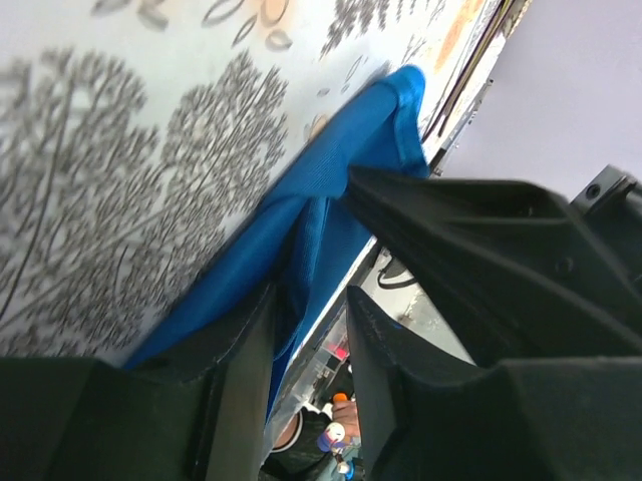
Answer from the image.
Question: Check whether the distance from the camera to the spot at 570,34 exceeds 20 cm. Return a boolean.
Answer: True

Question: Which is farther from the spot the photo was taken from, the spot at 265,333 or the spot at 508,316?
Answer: The spot at 508,316.

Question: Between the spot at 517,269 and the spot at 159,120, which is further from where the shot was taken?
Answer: The spot at 517,269.

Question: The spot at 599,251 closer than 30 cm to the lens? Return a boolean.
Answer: True

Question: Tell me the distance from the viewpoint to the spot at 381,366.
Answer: Approximately 7.2 cm.

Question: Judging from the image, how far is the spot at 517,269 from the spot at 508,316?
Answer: Approximately 1.5 cm.

